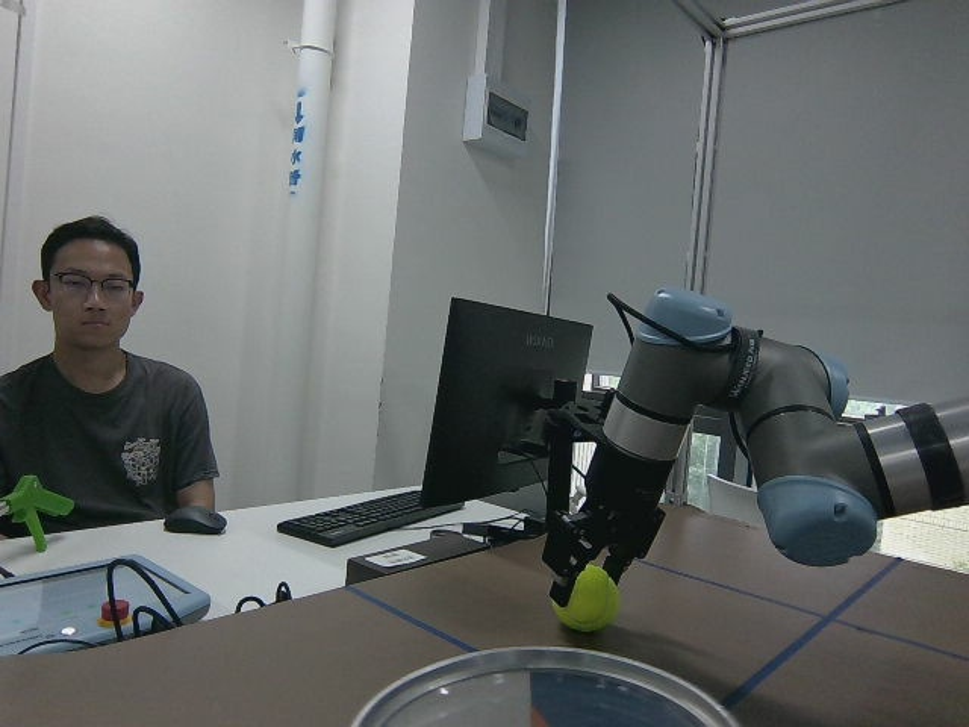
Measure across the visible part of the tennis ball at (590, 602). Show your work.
Physical size: about 6.3 cm
Edges: (568, 626), (612, 580)
Size in the image = sqrt((612 - 568)^2 + (626 - 580)^2) = 64 px
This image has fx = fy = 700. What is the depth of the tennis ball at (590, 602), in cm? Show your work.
Distance = focal length * physical size / size in the image = 700 * 6.3 / 64 = 68.9 cm
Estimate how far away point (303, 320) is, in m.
2.529
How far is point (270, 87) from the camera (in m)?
2.637
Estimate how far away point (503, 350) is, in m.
1.145
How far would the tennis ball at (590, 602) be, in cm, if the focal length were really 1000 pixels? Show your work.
Distance = focal length * physical size / size in the image = 1000 * 6.3 / 64 = 98.4 cm
